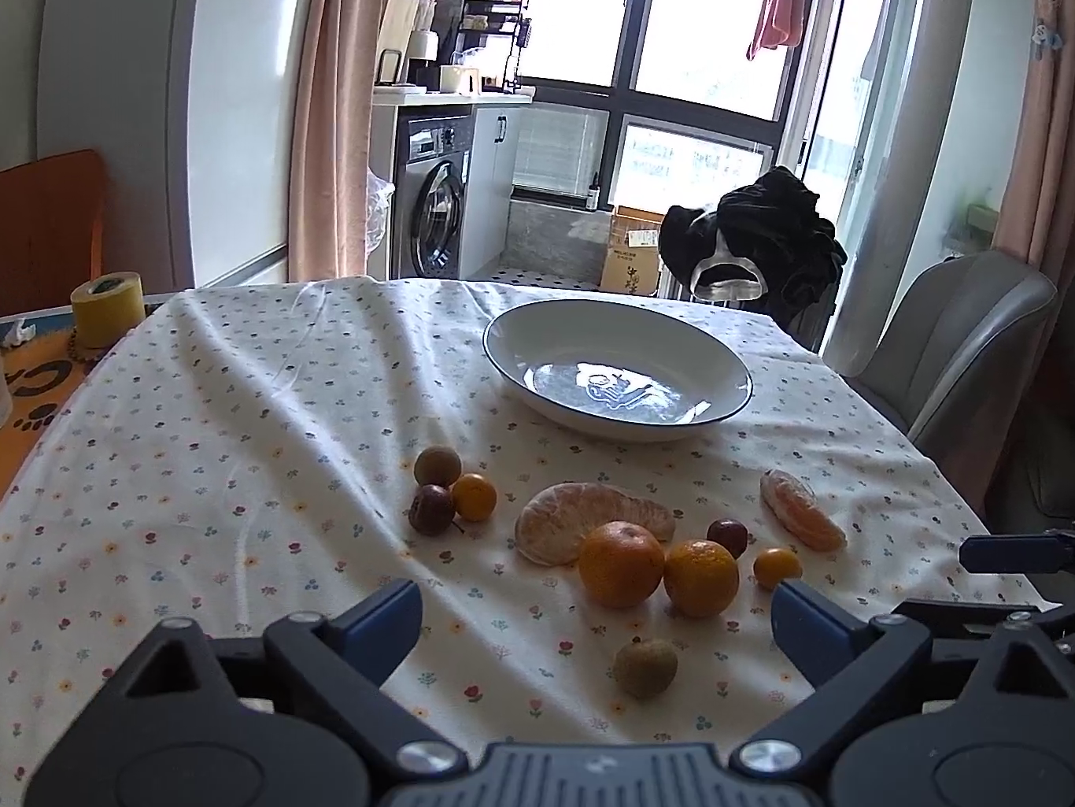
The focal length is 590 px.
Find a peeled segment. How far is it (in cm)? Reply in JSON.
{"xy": [551, 531], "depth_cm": 30.6}
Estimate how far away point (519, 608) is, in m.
0.276
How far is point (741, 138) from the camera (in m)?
2.551
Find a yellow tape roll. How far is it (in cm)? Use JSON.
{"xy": [109, 310], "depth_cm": 39.5}
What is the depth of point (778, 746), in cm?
6.1
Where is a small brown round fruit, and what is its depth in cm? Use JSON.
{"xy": [643, 669], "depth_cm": 24.1}
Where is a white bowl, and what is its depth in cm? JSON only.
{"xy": [612, 371], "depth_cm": 48.9}
